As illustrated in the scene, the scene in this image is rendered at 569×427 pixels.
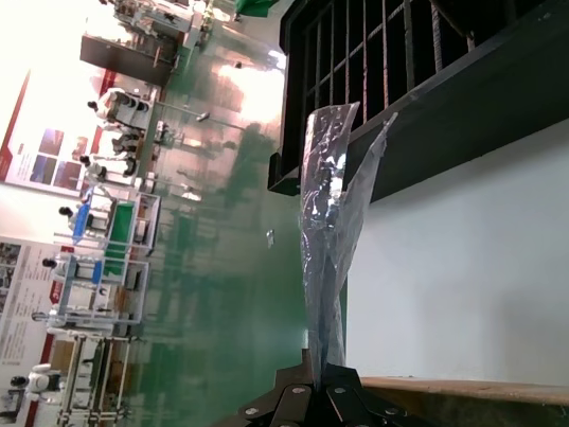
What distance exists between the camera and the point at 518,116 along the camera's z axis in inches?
16.04

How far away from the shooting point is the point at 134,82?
23.463 ft

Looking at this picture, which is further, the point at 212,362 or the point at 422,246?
the point at 212,362

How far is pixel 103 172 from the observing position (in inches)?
250.62

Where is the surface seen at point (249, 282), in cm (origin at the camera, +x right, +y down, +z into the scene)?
(-25.9, 51.3, 312.6)

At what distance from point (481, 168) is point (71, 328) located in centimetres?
668.0

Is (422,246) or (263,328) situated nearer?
(422,246)

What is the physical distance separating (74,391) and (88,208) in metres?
2.53

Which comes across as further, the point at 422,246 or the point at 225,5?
the point at 225,5

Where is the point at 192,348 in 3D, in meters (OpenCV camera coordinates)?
(-0.870, 1.273, 3.969)

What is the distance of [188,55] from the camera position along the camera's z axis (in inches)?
263.04

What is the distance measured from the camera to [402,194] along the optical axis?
604mm

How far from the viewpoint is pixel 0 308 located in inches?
246.44

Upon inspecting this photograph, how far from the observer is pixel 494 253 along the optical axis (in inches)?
17.76

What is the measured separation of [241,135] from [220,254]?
1.14 meters

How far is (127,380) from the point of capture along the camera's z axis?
19.446 ft

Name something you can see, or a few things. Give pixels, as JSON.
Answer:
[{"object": "bag", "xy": [327, 233]}]

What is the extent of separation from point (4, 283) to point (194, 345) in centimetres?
410.1
